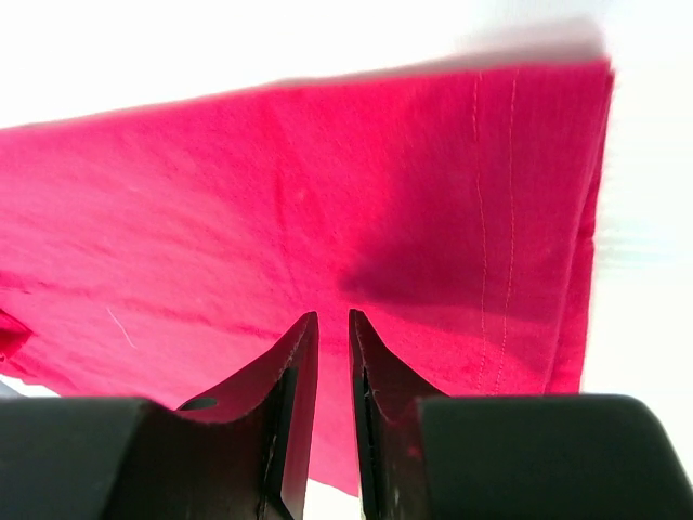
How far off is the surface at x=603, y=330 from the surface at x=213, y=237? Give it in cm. About 13.6 centimetres apart.
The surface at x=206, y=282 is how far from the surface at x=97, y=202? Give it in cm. Straight line: 5.3 centimetres.
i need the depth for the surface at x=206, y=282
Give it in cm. Somewhere near 18.6 centimetres.
